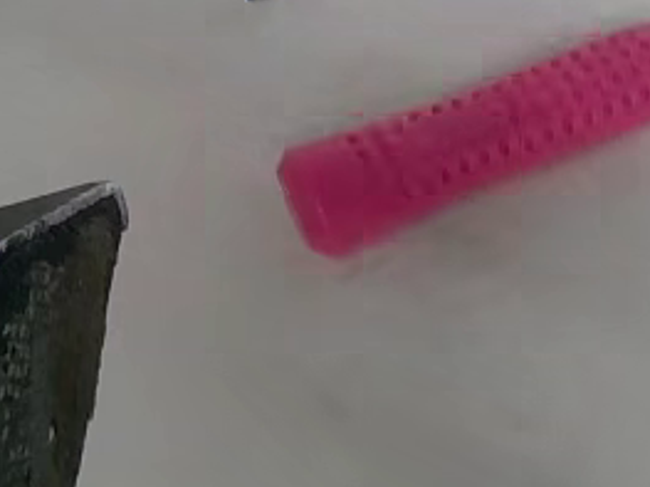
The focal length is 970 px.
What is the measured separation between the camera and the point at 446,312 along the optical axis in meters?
0.18

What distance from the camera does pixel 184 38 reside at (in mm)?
215

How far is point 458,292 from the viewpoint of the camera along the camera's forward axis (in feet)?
0.61

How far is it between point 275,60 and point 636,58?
0.254 ft

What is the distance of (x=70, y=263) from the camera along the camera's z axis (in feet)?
0.28

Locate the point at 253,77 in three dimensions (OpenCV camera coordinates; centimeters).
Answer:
(-1.6, -3.6, 21.0)

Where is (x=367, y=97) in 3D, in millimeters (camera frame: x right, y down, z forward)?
(9, -32, 207)

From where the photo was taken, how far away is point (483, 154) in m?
0.19

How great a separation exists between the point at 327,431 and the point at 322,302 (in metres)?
0.03

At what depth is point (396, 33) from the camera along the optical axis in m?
0.21

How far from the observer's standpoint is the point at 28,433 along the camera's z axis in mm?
77

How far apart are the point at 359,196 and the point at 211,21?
2.50 inches

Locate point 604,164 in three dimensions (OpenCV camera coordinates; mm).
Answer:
(58, -17, 199)

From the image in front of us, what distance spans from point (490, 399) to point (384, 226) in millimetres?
37

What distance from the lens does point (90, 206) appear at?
0.10 m

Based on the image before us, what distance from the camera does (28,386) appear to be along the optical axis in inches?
3.02
